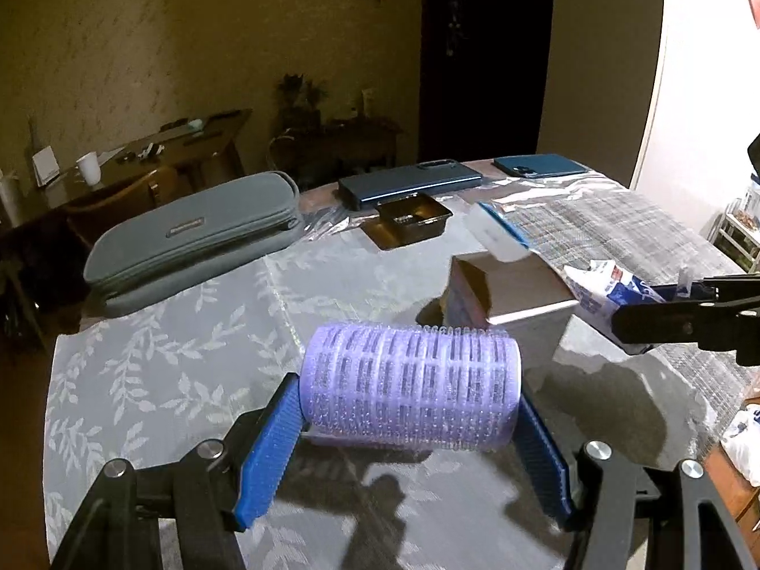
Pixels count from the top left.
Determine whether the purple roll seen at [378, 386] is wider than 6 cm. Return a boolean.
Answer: False
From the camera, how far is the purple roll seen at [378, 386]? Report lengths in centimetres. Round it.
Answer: 10 cm.
